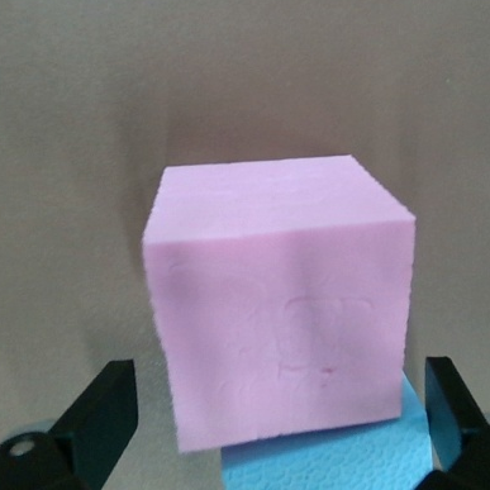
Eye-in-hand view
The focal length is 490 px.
<question>Estimate the straight-line distance from the gripper tips to the light blue block. [centimetres]</question>
<answer>roughly 4.4 centimeters</answer>
<question>How far is it from the fingertips to the pink cube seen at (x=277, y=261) (centimetres)?</question>
<answer>7.1 centimeters, roughly.</answer>
